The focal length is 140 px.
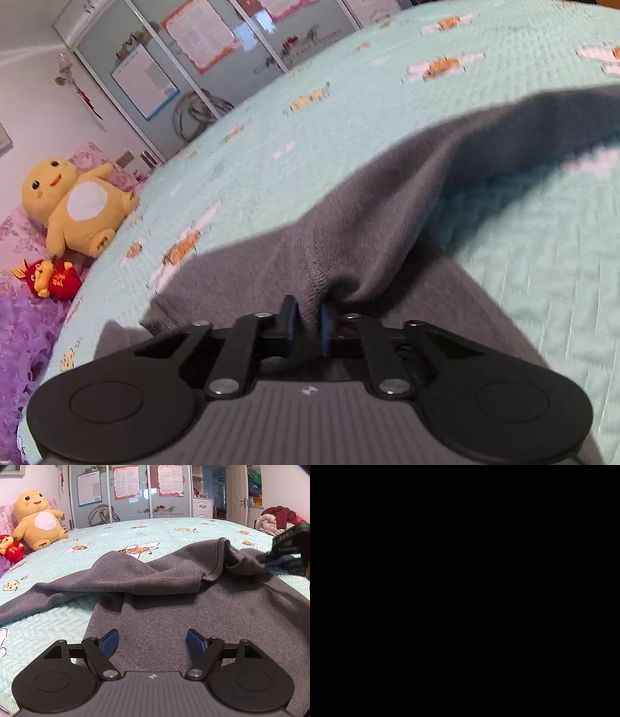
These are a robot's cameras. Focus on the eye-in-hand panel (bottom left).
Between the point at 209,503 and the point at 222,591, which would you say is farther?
the point at 209,503

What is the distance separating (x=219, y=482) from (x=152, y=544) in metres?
5.174

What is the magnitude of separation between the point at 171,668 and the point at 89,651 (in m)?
0.072

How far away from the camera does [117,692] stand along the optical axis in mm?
48

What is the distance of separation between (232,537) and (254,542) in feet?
0.387

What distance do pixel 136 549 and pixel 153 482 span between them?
2107 mm

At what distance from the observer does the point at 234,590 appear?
0.205 metres

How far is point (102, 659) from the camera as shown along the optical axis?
0.072 m

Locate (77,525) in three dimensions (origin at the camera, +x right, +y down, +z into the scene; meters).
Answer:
(-1.290, -1.218, 2.018)

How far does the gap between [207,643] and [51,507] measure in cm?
187.3

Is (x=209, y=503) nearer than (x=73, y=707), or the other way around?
(x=73, y=707)

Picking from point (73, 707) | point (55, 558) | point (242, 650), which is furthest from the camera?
point (55, 558)

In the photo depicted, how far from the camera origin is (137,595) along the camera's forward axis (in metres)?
0.195

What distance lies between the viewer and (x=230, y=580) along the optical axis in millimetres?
223

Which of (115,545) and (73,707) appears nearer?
(73,707)

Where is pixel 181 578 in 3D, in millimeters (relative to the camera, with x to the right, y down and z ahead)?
(37, -24, 186)

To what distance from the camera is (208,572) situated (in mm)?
223

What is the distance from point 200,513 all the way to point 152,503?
2.700 feet

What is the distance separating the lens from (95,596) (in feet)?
0.751

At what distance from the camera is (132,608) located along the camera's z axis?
183 mm

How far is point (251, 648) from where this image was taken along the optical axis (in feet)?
0.244

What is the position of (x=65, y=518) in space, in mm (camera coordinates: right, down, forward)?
(-1377, -1244, 1722)

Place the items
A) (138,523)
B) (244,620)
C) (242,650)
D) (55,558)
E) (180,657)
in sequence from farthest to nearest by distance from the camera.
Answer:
(138,523)
(55,558)
(244,620)
(180,657)
(242,650)
